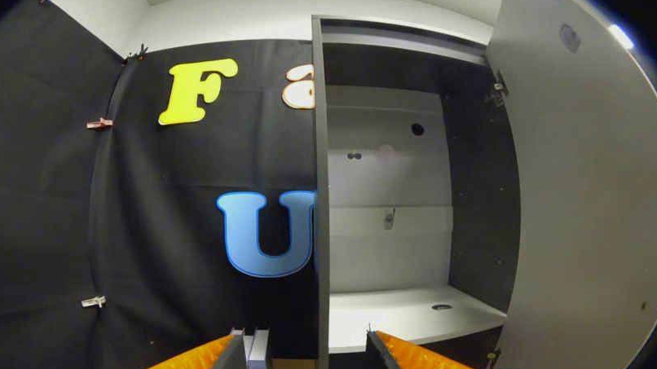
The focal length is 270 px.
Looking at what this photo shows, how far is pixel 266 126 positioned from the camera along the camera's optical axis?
823 mm

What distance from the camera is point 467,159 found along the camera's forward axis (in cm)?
58.4

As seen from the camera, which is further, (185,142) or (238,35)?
(238,35)

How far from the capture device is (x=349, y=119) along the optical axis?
675mm

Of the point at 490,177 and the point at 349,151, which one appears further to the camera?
the point at 349,151

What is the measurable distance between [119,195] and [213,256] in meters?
0.430

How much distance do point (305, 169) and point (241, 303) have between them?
53.0 centimetres

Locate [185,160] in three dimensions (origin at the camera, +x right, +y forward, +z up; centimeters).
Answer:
(-46.6, 76.5, 10.0)

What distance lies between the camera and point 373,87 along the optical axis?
69.3 cm

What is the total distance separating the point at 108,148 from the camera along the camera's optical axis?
68.2 cm

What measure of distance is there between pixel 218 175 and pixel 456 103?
74.1cm

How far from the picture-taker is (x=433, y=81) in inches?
23.38

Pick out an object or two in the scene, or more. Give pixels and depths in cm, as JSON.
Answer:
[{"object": "cabinet", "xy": [402, 161], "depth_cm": 66.6}, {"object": "white shelf", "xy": [410, 316], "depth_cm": 44.4}]

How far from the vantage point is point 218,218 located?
2.465 ft

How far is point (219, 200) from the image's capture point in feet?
2.494

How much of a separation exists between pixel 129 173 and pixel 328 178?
769mm

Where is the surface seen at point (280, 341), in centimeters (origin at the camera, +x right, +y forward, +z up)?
(-14.8, 70.9, -59.1)
